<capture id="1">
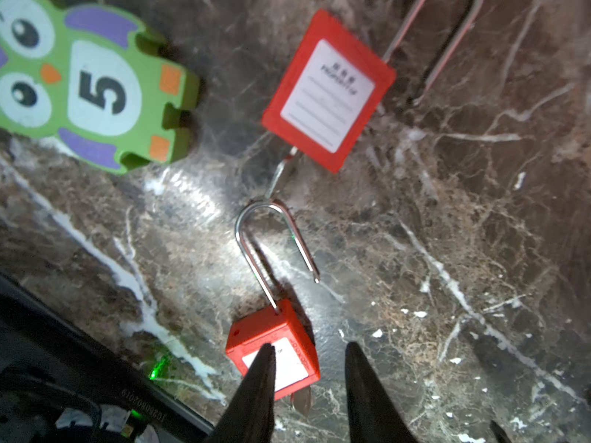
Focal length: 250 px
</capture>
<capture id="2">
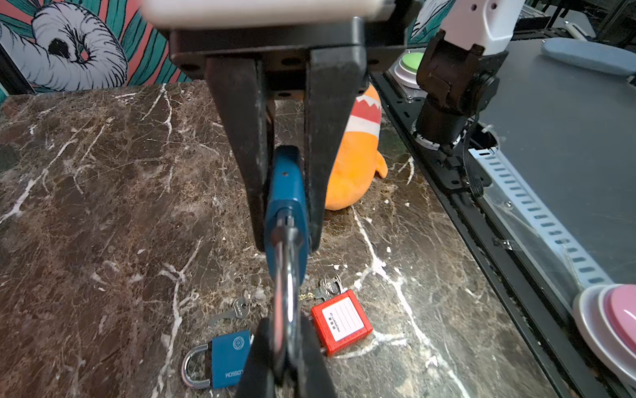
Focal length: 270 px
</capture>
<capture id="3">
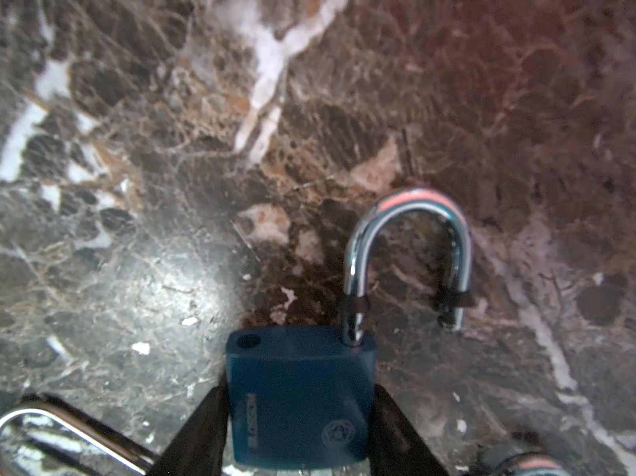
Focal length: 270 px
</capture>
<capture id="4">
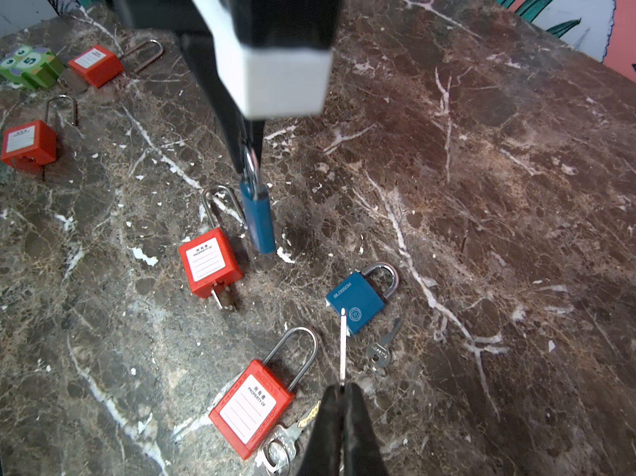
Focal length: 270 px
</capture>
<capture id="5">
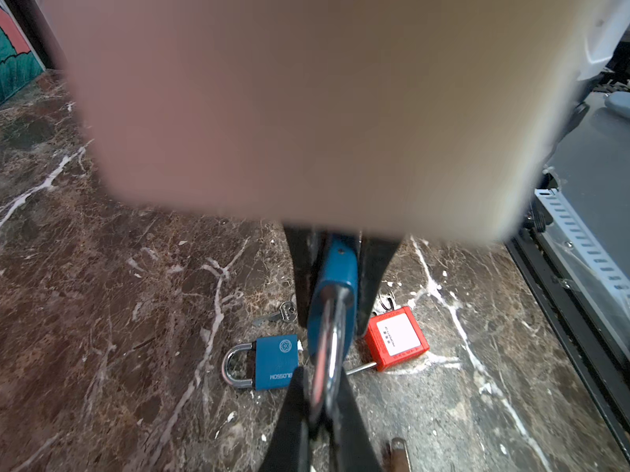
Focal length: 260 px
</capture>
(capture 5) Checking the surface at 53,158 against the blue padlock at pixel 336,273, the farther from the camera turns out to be the surface at 53,158.
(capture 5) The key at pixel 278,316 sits 0.253 m from the camera.
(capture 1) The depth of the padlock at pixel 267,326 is 0.138 m.
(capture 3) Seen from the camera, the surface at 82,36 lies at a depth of 0.065 m.
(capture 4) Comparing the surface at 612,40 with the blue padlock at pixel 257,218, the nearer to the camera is the blue padlock at pixel 257,218.
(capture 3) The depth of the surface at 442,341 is 0.095 m.
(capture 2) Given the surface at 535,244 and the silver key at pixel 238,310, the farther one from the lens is the surface at 535,244.
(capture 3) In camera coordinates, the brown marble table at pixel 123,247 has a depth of 0.078 m.
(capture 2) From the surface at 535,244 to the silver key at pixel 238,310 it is 0.347 m.
